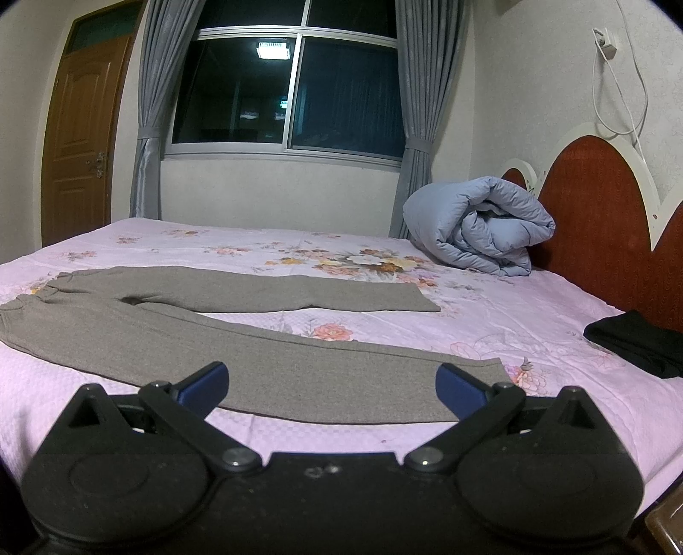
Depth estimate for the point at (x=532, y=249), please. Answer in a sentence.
The z-distance from the camera to the point at (x=532, y=249) is 110.3 cm.
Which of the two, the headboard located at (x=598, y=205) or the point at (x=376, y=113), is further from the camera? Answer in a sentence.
Of the two, the headboard located at (x=598, y=205) and the point at (x=376, y=113), the farther is the point at (x=376, y=113).
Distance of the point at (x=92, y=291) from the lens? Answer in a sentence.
The camera depth at the point at (x=92, y=291) is 48.5 cm.
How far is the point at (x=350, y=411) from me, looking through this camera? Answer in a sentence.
In this image, the depth of the point at (x=350, y=411) is roughly 29.9 cm.
